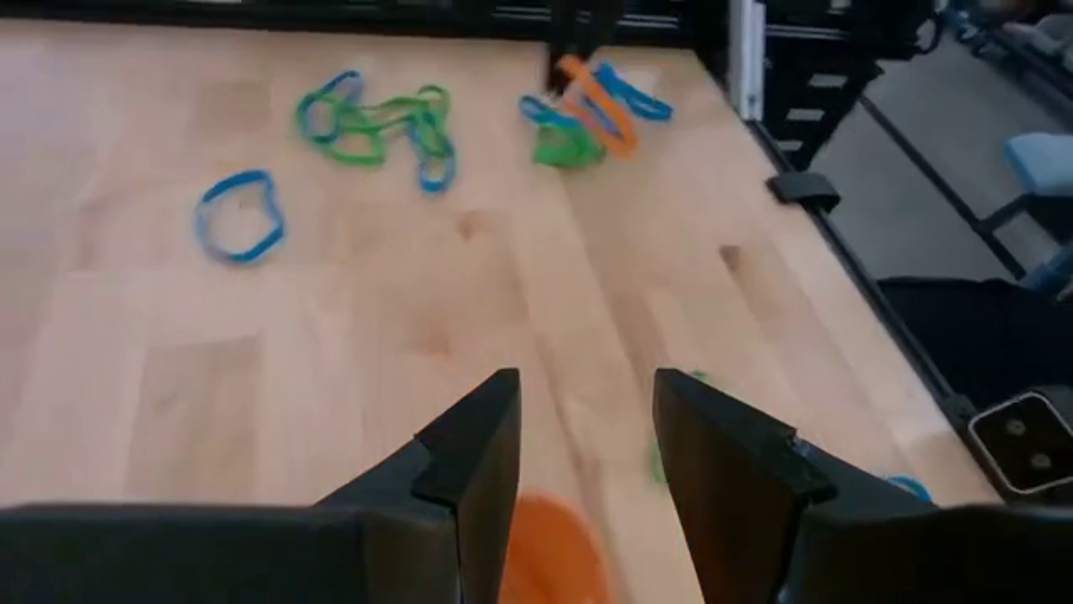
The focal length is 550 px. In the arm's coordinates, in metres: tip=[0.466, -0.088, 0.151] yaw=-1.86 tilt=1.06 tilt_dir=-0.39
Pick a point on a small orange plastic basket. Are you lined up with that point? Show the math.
Small orange plastic basket: pixel (554, 571)
Where the gripper would land if lowered straight down: (502, 586)
Offset right in the picture: about 0.016 m
Offset up in the picture: about -0.001 m
Picture right, in the arm's axes = (cos(yaw), sin(yaw)) = (cos(-1.86), sin(-1.86)) = (-0.285, -0.958)
Picture up, in the arm's axes = (-sin(yaw), cos(yaw)) = (0.958, -0.285)
Move = offset right * picture right + offset up * picture up = 0.016 * (-0.285, -0.958) + (-0.001) * (0.958, -0.285) = (-0.006, -0.015) m
New position = tip + move = (0.466, -0.088) + (-0.006, -0.015) = (0.460, -0.103) m
Length of the move = sqrt((-0.006)^2 + (-0.015)^2) = 0.016 m
Lined up (within 0.02 m)? 0.016 < 0.02, so yes
